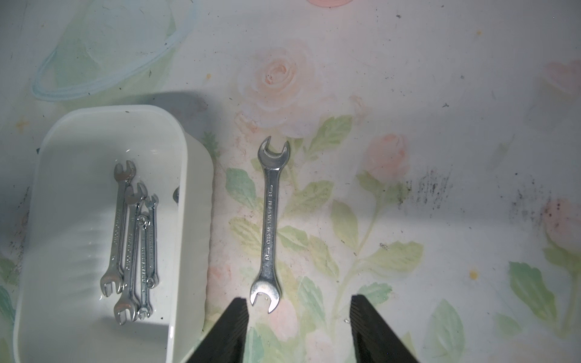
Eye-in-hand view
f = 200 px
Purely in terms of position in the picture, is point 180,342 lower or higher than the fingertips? lower
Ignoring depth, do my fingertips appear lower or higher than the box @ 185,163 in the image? lower
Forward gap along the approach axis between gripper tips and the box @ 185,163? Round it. 0.10 meters
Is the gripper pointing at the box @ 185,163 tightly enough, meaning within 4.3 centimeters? no
